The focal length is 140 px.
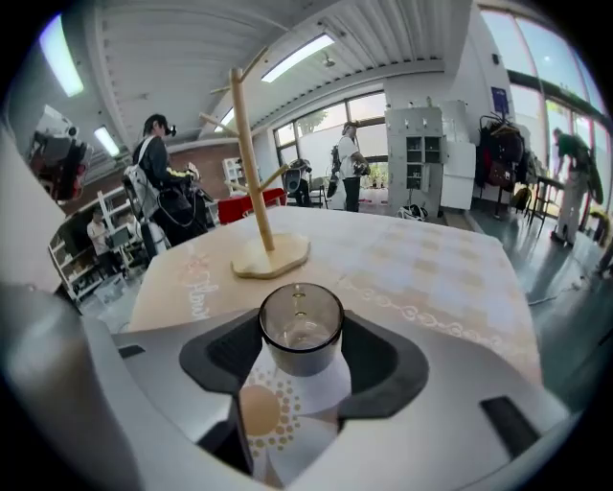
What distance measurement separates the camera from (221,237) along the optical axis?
16.92 inches

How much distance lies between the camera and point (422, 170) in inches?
70.83

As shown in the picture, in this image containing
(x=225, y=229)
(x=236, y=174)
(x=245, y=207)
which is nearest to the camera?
(x=225, y=229)

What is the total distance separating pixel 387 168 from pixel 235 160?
179.05 inches

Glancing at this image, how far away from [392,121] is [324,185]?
192.2 cm

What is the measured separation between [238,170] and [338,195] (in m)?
3.52

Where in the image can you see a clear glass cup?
(302, 327)

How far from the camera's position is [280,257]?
0.788 feet

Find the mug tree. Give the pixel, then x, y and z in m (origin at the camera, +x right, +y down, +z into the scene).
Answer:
(251, 164), at (-0.085, -0.122, 0.204)

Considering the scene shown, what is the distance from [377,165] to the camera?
2.82 meters

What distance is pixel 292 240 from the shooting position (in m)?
0.29

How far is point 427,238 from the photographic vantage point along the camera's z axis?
0.748ft

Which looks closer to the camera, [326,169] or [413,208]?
[413,208]

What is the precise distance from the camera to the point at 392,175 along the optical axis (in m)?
2.19

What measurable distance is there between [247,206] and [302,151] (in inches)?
132.74

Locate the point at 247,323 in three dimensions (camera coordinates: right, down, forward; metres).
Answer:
(-0.034, 0.048, 0.075)

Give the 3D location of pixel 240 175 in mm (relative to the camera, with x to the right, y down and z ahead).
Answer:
(-2203, -2306, 4469)

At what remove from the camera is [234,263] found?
0.24m

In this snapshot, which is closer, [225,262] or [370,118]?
[225,262]
